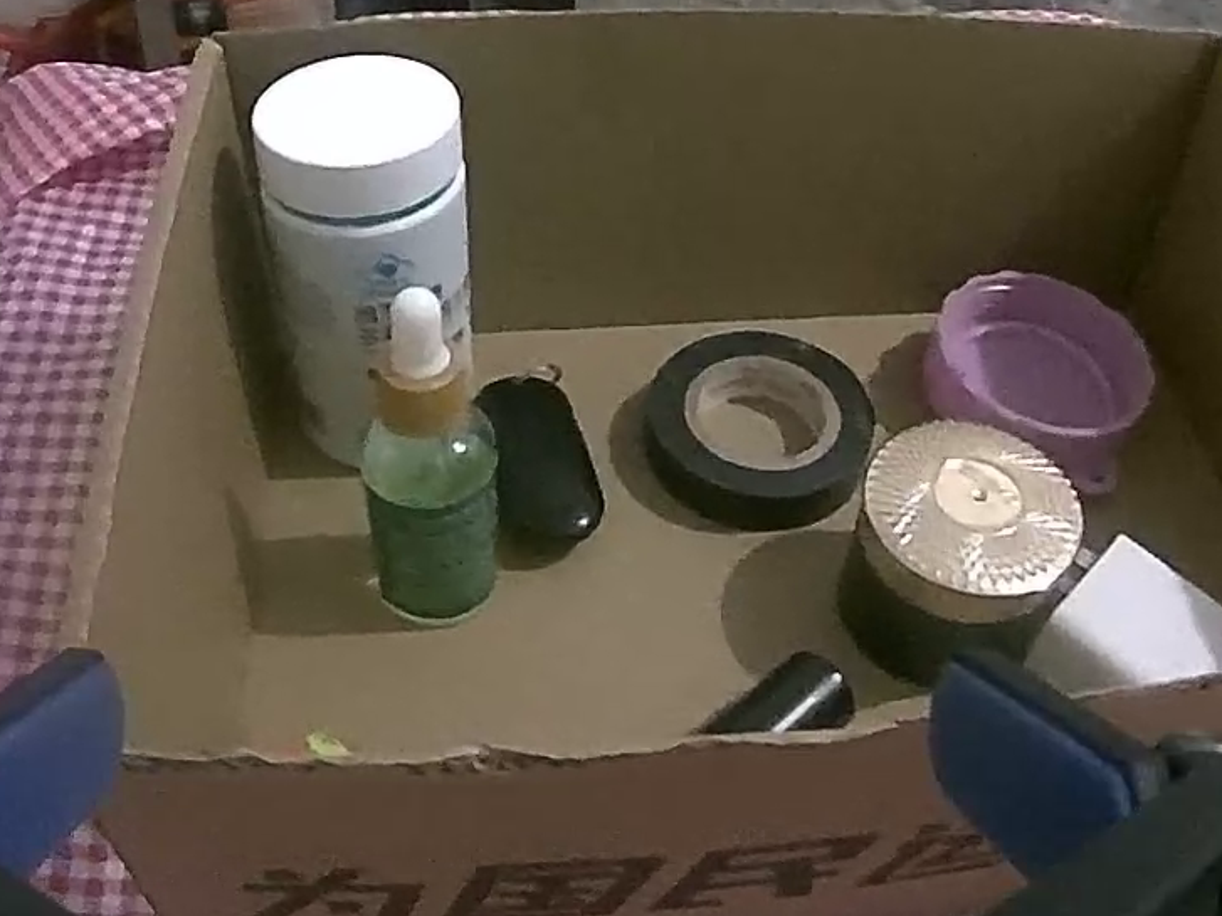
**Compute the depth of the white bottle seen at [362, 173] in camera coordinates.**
Roughly 11 inches from the viewpoint.

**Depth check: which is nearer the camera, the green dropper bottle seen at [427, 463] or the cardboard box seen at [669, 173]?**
It looks like the green dropper bottle is nearer.

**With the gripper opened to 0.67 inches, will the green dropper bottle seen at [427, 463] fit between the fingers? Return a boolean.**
false

